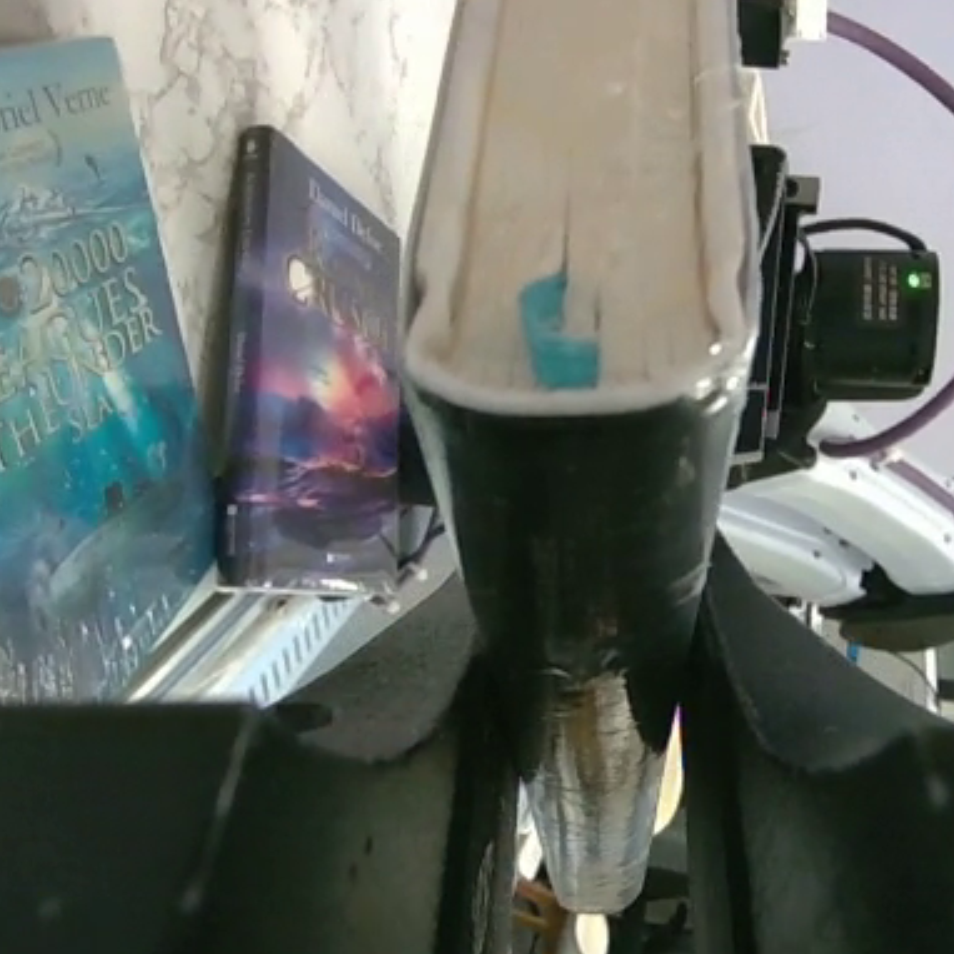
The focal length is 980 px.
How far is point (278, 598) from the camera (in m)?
0.518
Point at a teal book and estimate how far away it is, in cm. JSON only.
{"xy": [6, 465], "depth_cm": 29.0}
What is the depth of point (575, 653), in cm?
7.5
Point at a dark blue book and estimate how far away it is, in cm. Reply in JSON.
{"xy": [315, 403], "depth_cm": 48.5}
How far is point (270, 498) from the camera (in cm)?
43.8
